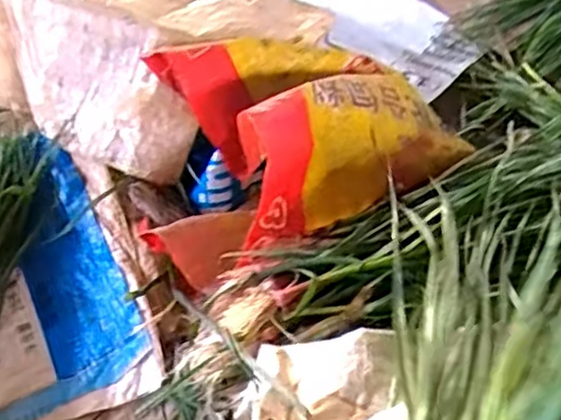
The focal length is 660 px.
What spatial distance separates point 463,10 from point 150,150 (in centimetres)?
70.1

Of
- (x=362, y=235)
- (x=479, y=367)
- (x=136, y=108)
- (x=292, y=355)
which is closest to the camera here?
(x=479, y=367)

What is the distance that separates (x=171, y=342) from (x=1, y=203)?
1.097 ft

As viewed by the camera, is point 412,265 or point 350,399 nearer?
point 350,399

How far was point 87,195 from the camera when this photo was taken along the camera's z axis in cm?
92.9

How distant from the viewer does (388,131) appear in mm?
891

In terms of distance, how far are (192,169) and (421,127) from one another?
330 millimetres

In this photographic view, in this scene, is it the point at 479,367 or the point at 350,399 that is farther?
the point at 350,399

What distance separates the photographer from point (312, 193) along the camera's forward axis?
82.4cm

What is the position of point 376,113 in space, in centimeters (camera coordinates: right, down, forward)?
(12.9, -13.1, 89.1)

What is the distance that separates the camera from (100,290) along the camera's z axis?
2.786 feet

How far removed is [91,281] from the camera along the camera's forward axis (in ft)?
2.828

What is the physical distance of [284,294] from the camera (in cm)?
67.2

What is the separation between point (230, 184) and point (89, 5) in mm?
346

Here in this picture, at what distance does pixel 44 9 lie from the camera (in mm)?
973

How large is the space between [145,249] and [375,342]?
0.370 meters

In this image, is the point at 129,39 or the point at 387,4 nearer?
the point at 129,39

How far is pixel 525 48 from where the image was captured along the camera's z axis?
3.773ft

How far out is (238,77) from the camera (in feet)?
2.884

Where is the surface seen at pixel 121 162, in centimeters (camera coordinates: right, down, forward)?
(-22.4, -6.7, 91.9)

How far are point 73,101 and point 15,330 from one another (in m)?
0.352

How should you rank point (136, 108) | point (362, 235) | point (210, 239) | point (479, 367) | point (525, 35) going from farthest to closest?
point (525, 35) → point (136, 108) → point (210, 239) → point (362, 235) → point (479, 367)

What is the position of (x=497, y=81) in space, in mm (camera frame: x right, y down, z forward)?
(356, -211, 1092)
